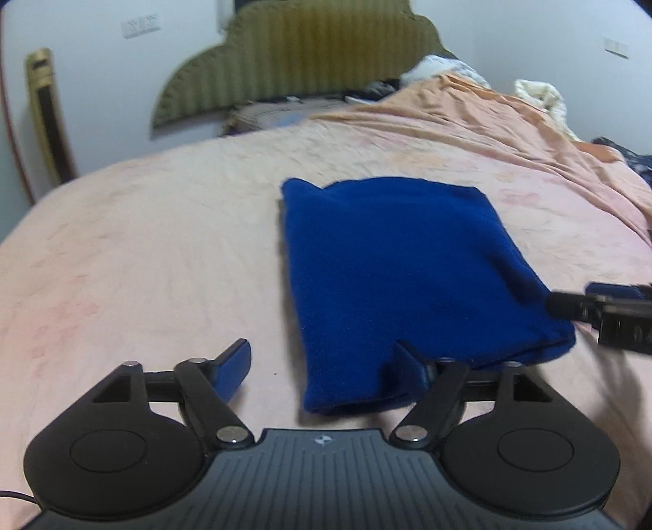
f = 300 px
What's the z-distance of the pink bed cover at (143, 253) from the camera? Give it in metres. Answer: about 0.297 metres
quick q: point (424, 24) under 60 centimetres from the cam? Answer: no
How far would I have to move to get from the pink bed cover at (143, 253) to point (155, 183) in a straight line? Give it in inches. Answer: about 9.1 inches
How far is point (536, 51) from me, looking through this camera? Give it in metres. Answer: about 1.252 metres
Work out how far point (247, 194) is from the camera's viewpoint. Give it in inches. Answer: about 15.5 inches
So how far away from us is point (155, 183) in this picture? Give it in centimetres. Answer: about 46.3 centimetres
